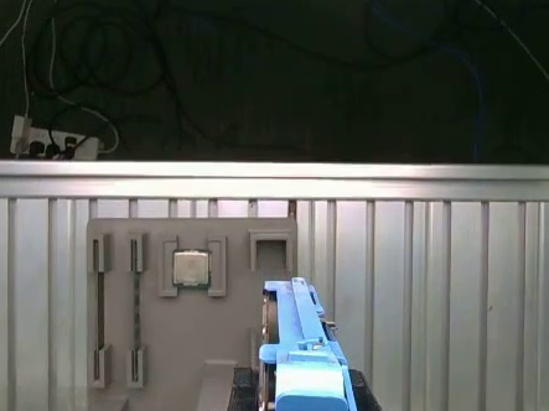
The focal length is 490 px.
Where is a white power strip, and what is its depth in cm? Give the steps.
Position in the image: (31, 142)
Opposite edges: (11, 133), (95, 158)
Size in pixels = √((95 − 11)² + (158 − 133)²) = 88 px
Actual size ≈ 22.7 cm
Depth = focal length × actual size / size in pixels = 490 × 22.7 / 88 = 126.4 cm
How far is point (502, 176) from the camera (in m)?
0.50
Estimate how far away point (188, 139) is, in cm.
131.0
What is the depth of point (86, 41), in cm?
129.6
